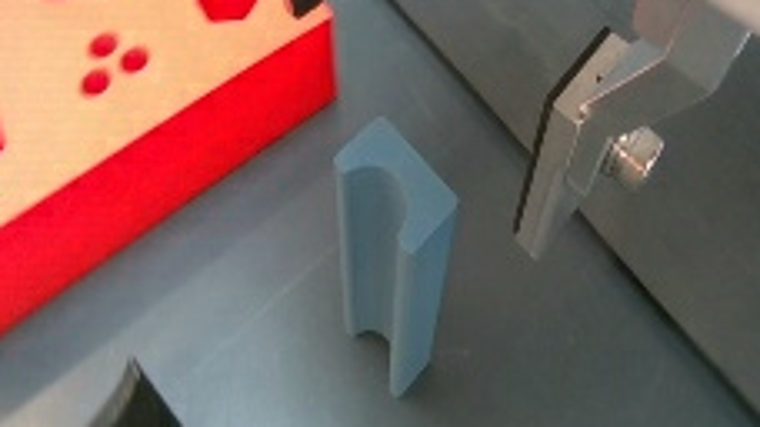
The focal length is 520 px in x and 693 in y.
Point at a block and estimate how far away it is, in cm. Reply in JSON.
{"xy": [401, 285], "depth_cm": 17.7}
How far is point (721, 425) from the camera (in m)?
0.24
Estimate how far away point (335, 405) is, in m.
0.24
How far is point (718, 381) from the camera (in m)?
0.25
